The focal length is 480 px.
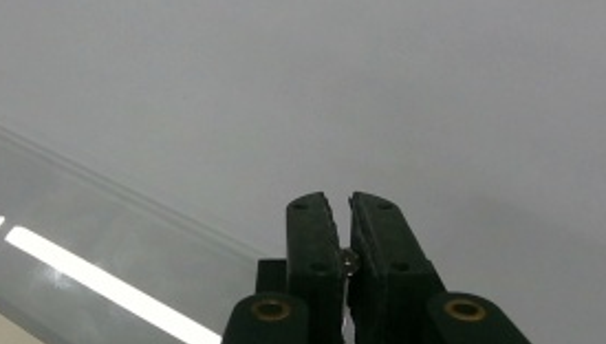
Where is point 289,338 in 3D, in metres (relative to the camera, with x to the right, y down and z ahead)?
(-0.002, 0.023, 0.065)

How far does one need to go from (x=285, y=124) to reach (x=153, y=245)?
0.208 ft

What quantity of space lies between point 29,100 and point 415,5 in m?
0.16

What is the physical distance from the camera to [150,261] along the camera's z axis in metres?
0.15

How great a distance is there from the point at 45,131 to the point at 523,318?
178 mm

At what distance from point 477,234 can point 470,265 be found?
11mm

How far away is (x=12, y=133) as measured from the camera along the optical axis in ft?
0.59

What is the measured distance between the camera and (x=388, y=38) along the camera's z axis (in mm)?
194

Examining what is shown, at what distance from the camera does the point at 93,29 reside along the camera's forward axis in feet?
0.66

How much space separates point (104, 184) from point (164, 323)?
55mm

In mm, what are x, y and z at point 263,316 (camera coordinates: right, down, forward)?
(-6, 22, 71)

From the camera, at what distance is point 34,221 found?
6.35 inches

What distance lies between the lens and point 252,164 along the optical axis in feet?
0.56

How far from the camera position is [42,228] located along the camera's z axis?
6.30 inches

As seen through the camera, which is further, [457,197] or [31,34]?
[31,34]

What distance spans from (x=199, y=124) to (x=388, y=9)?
91 millimetres

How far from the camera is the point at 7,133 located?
0.18 metres

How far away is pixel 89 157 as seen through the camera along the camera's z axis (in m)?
0.17

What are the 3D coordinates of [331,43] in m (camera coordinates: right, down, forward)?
(0.011, -0.051, 0.194)

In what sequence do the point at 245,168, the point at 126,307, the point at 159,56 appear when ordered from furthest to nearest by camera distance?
1. the point at 159,56
2. the point at 245,168
3. the point at 126,307

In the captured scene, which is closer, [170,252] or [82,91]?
[170,252]

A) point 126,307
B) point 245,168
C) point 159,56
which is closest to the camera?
point 126,307
